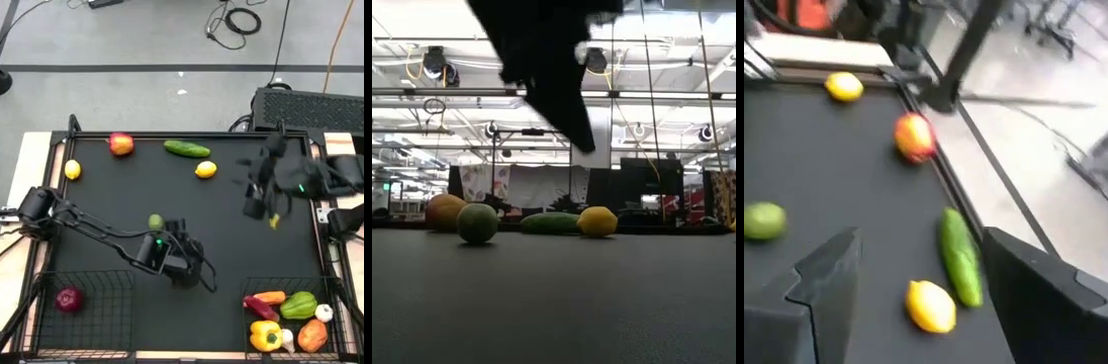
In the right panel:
### What left-right shift would put the TCP in line with the round green lime at pixel [762, 219]? Give it in mm.
Left 180 millimeters

### Determine the axial distance between the fingertips and the round green lime at pixel [762, 219]. Give it in mm.
279 millimeters

